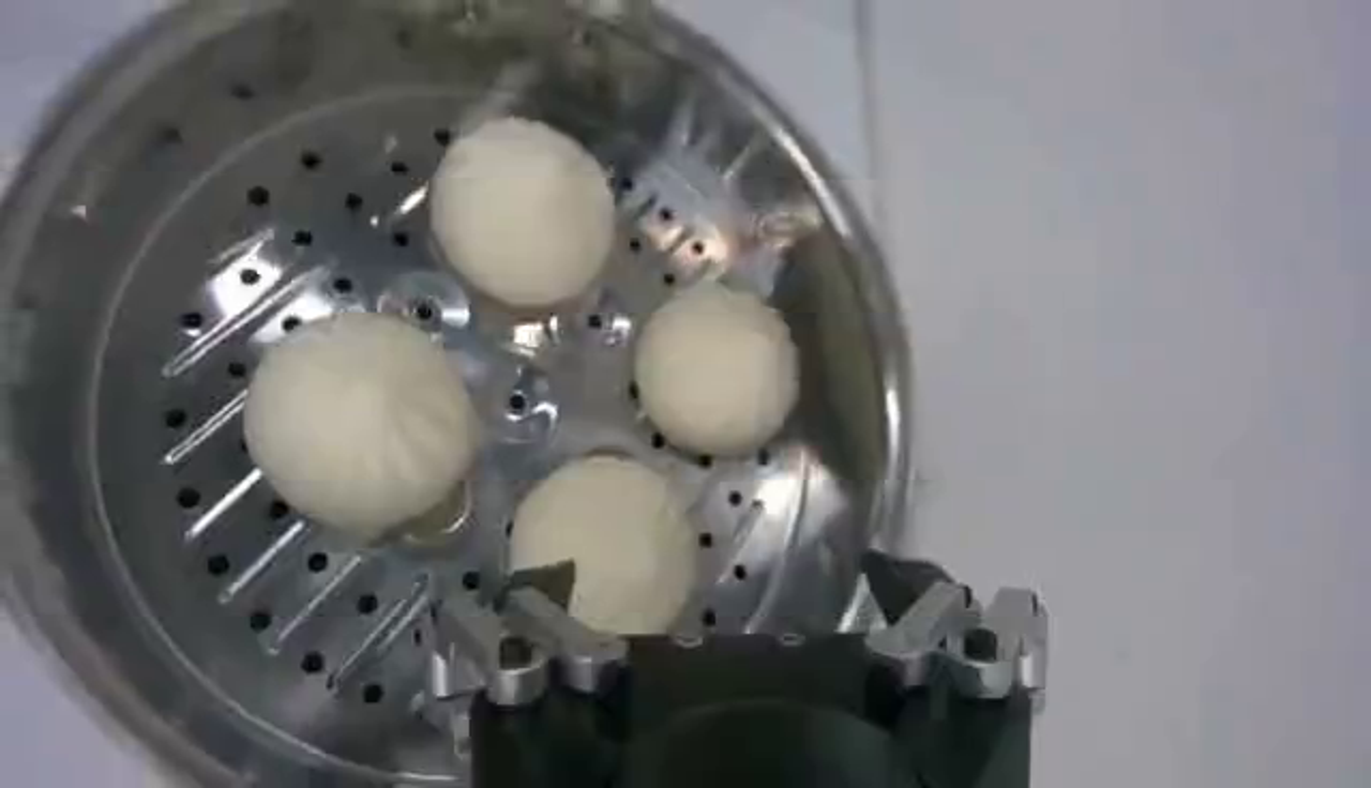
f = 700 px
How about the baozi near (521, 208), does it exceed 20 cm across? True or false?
False.

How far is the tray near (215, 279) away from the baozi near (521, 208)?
Around 11.6 cm.

